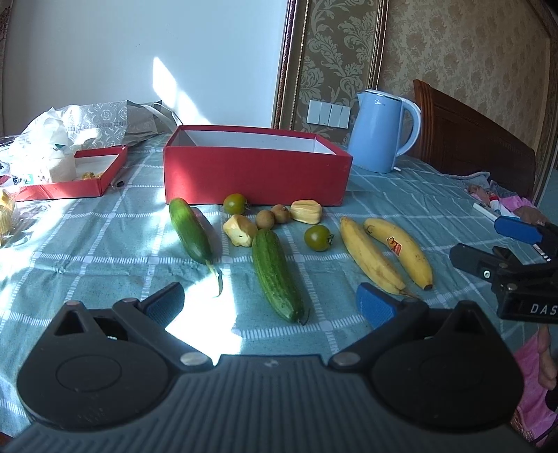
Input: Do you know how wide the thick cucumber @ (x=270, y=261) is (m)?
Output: 0.032 m
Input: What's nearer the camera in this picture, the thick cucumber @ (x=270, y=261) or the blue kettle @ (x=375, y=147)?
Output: The thick cucumber
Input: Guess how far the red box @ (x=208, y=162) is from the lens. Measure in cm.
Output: 37.1 cm
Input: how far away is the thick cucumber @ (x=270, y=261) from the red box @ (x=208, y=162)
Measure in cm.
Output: 18.8 cm
